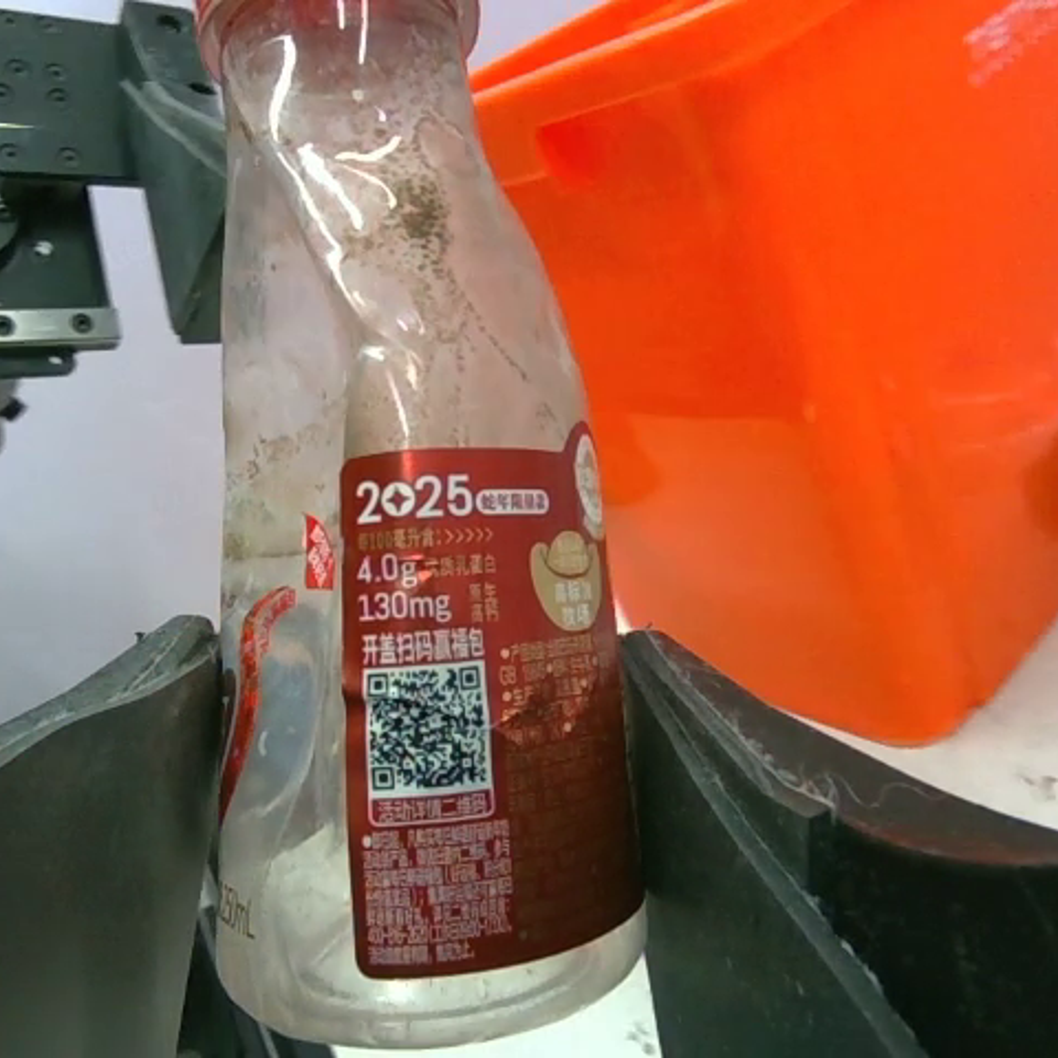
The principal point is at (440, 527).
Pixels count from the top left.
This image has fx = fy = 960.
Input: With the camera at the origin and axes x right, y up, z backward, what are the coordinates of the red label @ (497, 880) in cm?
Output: 0.6, -3.6, -9.6
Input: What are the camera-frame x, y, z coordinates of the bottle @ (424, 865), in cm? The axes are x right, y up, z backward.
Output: -0.2, -3.4, -9.6
